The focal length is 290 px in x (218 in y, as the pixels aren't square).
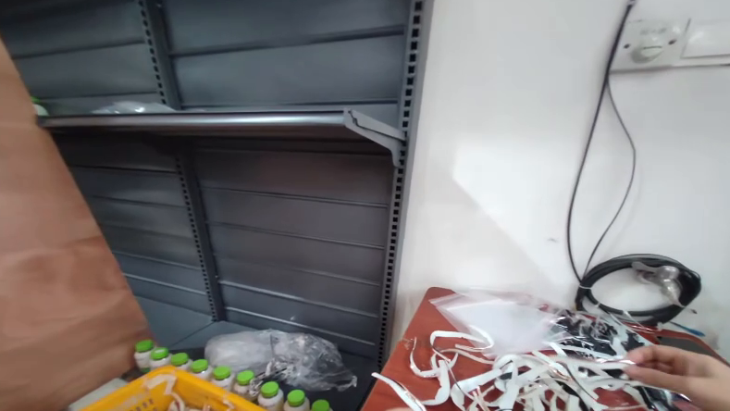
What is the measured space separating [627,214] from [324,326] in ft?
3.051

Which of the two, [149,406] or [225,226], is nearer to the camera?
[149,406]

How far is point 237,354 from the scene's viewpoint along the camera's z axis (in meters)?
0.808

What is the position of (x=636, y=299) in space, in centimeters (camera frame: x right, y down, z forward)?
(63.2, 28.7, 61.9)

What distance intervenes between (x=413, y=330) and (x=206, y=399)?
22.44 inches

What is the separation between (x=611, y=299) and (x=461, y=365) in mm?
460

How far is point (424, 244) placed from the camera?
77.7cm

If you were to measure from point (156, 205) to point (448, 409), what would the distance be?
1.154 metres

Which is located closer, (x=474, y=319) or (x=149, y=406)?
(x=474, y=319)

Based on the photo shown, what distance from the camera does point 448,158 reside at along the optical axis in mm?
705

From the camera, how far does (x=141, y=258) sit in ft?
3.920

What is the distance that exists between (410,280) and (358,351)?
409mm

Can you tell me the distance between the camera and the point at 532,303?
2.184ft

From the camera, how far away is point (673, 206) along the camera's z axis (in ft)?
1.872

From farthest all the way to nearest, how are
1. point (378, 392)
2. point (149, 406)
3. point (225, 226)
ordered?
point (225, 226) → point (149, 406) → point (378, 392)

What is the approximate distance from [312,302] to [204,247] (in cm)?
47.6

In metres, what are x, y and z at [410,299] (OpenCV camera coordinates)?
(0.141, 0.387, 0.851)

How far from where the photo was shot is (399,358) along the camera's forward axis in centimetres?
46.3

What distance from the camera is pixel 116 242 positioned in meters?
1.214

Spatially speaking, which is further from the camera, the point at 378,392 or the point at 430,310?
the point at 430,310

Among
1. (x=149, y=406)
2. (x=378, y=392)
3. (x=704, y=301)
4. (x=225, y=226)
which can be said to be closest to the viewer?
(x=378, y=392)

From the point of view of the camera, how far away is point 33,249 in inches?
27.74

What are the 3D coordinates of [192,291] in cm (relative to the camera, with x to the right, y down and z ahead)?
(-70.8, 46.9, 115.7)
